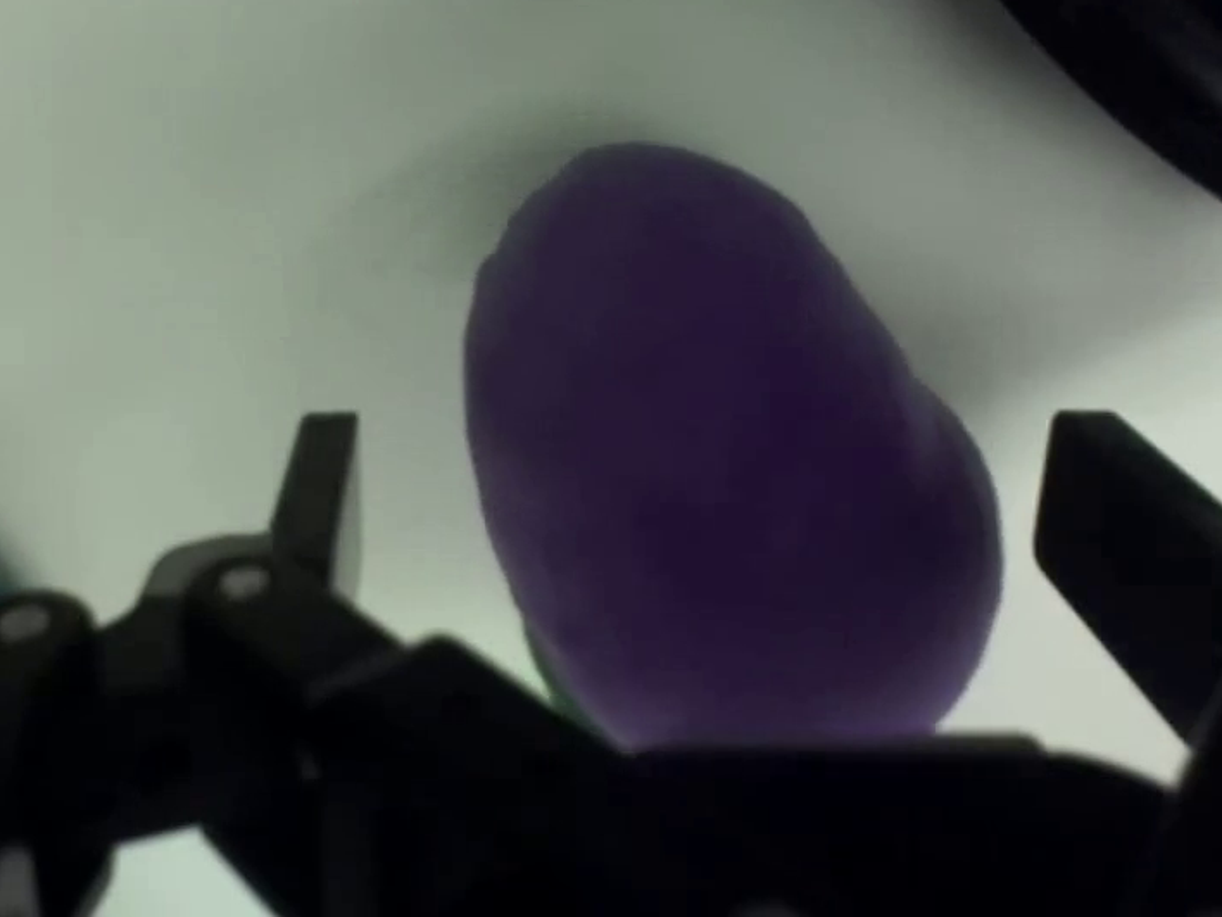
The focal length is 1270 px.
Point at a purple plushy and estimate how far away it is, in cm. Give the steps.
Position in the image: (734, 482)
Edge pixels: (473, 460), (961, 428)
Span in the image = sqrt((961 - 473)^2 + (460 - 428)^2) = 489 px
True span: about 6.1 cm
Distance = focal length * true span / span in the image = 1270 * 6.1 / 489 = 15.8 cm
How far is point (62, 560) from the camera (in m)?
0.246
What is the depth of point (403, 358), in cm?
21.9
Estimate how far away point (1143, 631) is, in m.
0.136
